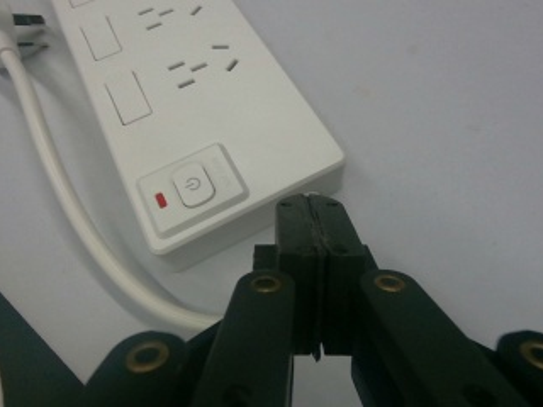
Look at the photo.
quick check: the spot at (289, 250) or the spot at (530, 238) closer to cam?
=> The spot at (289, 250).
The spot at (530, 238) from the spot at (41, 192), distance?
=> 22.4 centimeters.
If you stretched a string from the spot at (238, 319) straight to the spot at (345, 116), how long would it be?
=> 14.9 centimeters.
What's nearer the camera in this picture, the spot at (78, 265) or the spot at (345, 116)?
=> The spot at (78, 265).
